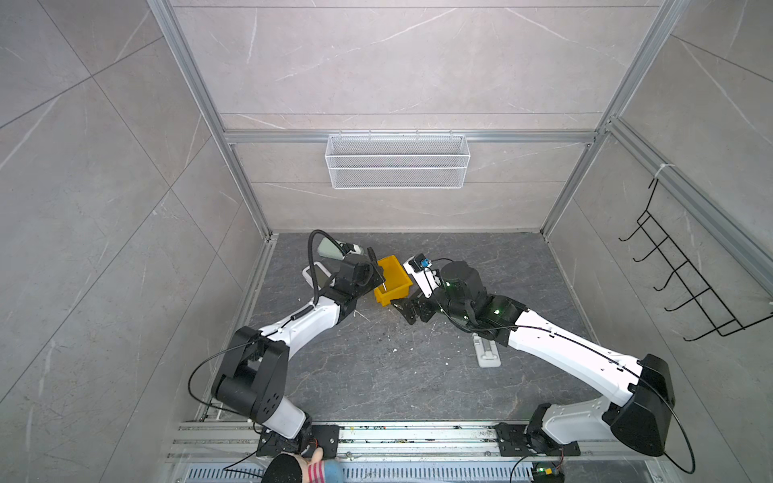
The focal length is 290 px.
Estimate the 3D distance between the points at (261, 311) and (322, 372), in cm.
31.0
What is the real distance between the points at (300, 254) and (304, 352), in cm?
40.6
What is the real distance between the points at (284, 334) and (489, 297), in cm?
39.1
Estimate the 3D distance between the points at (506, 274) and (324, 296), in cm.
73.6
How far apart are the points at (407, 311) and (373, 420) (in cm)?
36.0
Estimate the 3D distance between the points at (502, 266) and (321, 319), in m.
0.78
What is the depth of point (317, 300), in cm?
60.6
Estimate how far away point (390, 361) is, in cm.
88.8
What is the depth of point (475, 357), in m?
0.89
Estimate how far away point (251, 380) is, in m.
0.46
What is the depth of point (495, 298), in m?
0.57
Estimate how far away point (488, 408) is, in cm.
80.6
